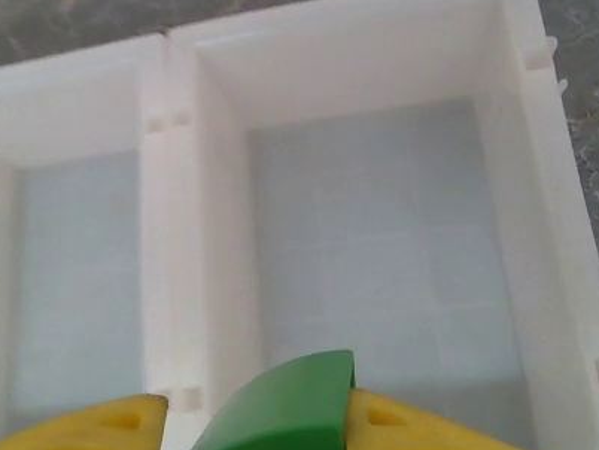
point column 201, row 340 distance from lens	0.172 metres
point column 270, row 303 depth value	0.247 metres
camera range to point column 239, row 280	0.217 metres
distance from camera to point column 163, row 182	0.186 metres
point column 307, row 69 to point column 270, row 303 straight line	0.097 metres
